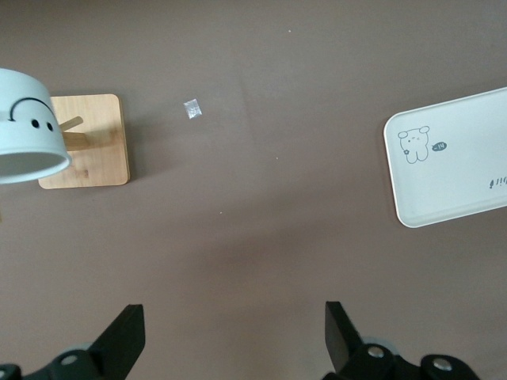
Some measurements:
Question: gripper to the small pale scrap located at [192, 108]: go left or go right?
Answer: Left.

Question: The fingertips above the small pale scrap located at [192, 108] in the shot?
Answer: No.

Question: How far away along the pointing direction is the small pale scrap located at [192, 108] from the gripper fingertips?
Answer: 15.6 inches.

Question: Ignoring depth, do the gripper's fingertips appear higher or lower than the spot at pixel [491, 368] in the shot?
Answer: Higher.

